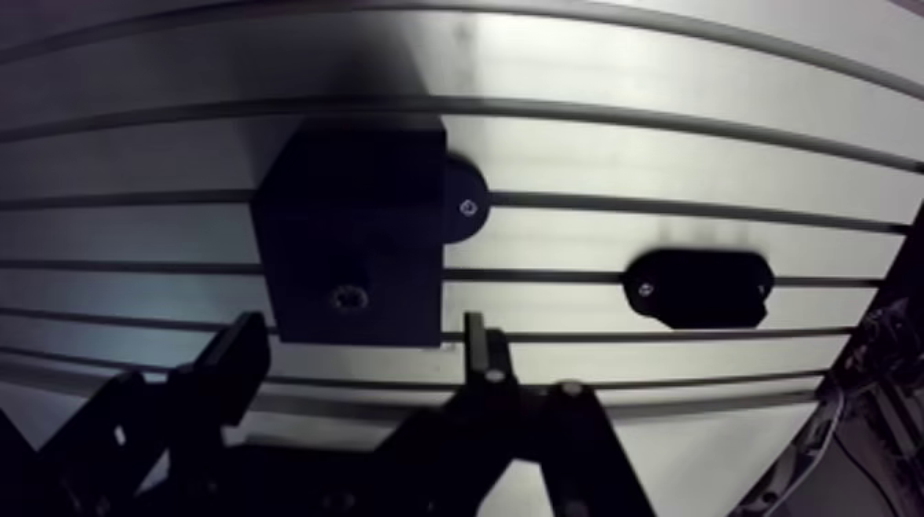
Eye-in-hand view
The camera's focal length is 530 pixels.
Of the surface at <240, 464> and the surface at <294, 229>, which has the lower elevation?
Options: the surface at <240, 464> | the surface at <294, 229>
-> the surface at <294, 229>
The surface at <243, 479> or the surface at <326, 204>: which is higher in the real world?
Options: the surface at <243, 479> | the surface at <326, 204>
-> the surface at <243, 479>
